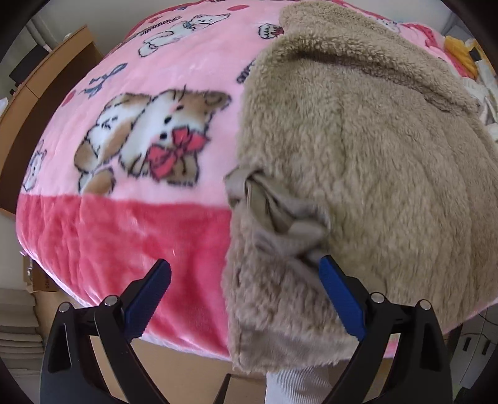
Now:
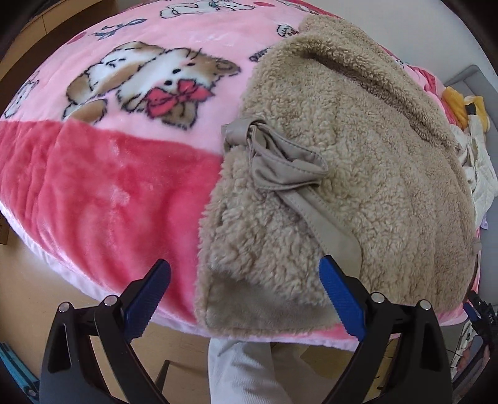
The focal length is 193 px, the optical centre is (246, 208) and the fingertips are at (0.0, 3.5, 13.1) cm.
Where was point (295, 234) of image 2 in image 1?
[307, 289]
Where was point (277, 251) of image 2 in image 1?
[291, 307]
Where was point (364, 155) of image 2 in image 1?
[381, 172]
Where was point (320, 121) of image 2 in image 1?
[321, 150]
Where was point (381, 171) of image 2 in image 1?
[402, 186]
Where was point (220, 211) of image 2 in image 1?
[236, 274]
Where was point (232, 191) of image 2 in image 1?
[243, 254]
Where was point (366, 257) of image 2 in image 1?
[390, 289]
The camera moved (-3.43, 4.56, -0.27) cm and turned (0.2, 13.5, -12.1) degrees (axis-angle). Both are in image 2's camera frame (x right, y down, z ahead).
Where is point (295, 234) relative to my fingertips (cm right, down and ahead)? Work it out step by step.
Match in image 1: (307, 289)
Lens distortion: too large to triangulate
Depth: about 14.1 cm
Right of the camera = (x - centre x) * depth / focal length = (295 - 246) * 14.1 / 193 = 3.6 cm
Down from the camera = (y - centre y) * depth / focal length = (234 - 208) * 14.1 / 193 = 1.9 cm
Offset = (right, down, depth) - fingertips = (3.6, 1.9, 14.1) - (0.0, 3.5, 13.1) = (3.6, -1.6, 1.0) cm
Between the fingers? maybe
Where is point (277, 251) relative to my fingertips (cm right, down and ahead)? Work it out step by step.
Match in image 1: (291, 307)
Lens distortion: too large to triangulate
Depth: about 13.9 cm
Right of the camera = (x - centre x) * depth / focal length = (277 - 246) * 13.9 / 193 = 2.2 cm
Down from the camera = (y - centre y) * depth / focal length = (251 - 208) * 13.9 / 193 = 3.1 cm
Offset = (right, down, depth) - fingertips = (2.2, 3.1, 13.9) - (0.0, 3.5, 13.1) = (2.2, -0.4, 0.8) cm
Between the fingers? maybe
